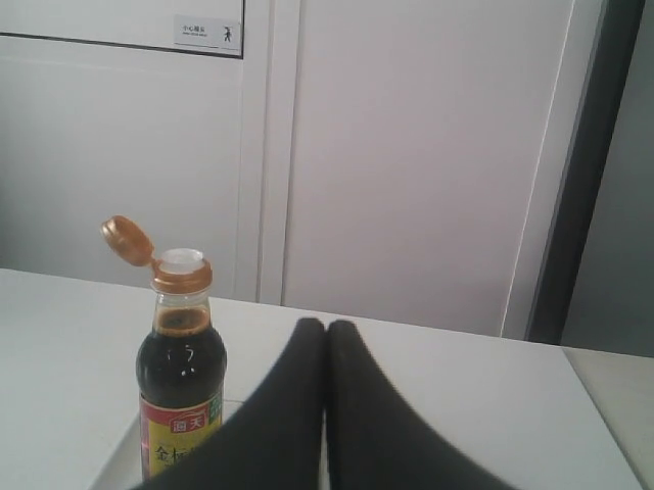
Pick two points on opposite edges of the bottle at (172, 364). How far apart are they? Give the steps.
Real size ≈ 6.4 cm
Opposite edges: (136, 364), (226, 364)
Apparent size = 226 − 136 = 90 px
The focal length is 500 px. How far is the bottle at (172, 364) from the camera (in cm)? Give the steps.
Depth = focal length × real size / apparent size = 500 × 6.4 / 90 = 35.6 cm
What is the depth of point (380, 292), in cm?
127.6
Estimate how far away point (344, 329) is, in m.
0.11
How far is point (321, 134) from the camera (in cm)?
118.9
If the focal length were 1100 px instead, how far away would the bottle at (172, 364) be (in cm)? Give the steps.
Depth = focal length × real size / apparent size = 1100 × 6.4 / 90 = 78.2 cm
